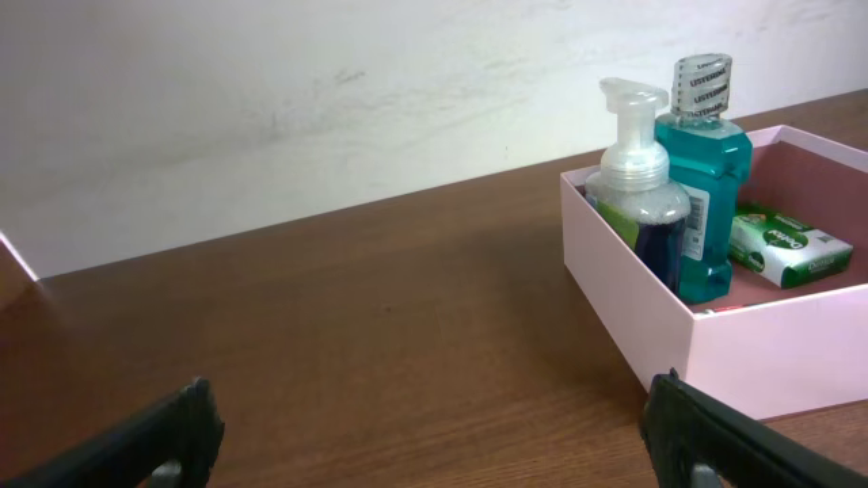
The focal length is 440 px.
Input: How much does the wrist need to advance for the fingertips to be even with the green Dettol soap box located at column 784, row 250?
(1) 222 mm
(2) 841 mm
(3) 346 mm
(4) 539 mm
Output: 1
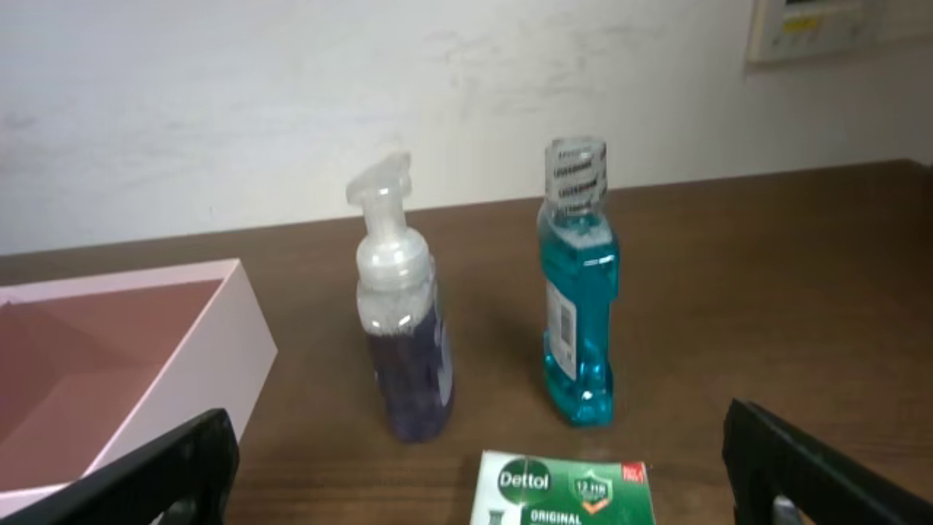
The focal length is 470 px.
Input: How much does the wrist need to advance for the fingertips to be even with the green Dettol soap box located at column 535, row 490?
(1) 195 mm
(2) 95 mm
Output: 2
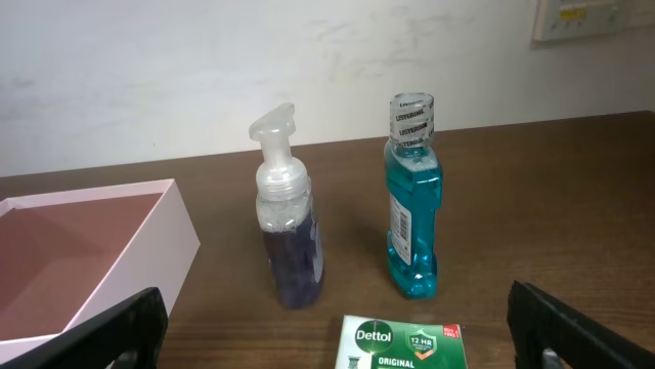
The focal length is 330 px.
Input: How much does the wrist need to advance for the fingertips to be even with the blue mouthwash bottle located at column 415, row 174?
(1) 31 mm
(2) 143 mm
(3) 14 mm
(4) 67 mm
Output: 2
